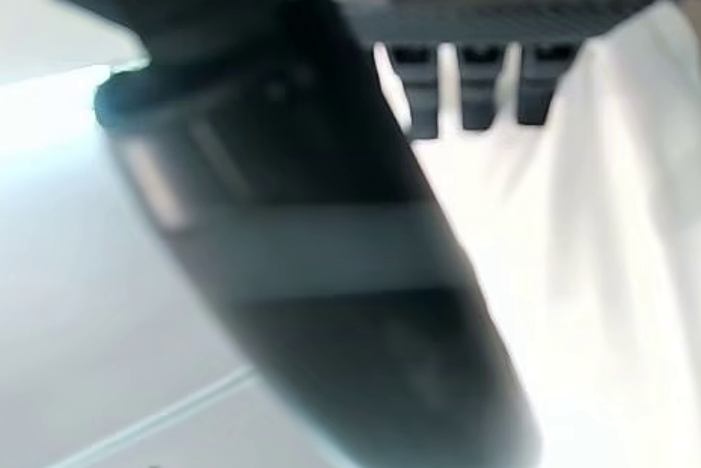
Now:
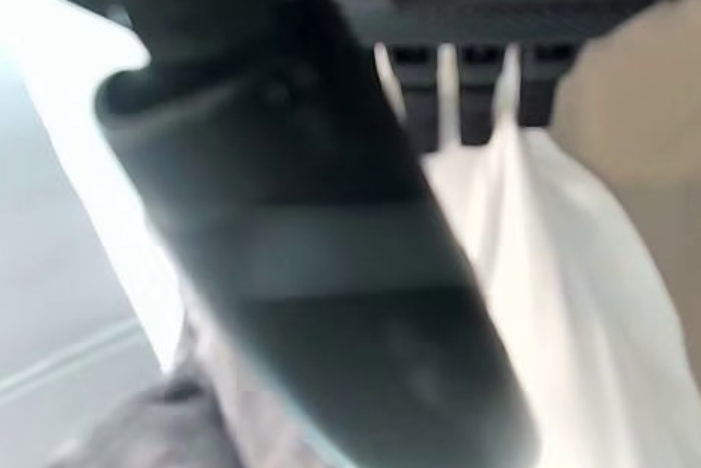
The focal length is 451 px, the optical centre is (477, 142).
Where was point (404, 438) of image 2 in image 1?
moved
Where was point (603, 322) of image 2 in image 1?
out of view
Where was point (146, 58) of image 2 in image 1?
on the gripper
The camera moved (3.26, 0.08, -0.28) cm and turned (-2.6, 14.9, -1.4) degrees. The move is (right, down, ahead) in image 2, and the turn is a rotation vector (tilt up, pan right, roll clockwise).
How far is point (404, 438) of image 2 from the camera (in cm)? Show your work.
In image 1: it moved, so can't triangulate
Estimated depth ≈ 7.2 cm
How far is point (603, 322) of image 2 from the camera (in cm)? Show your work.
In image 1: out of view, so can't triangulate
Estimated depth ≈ 19.7 cm
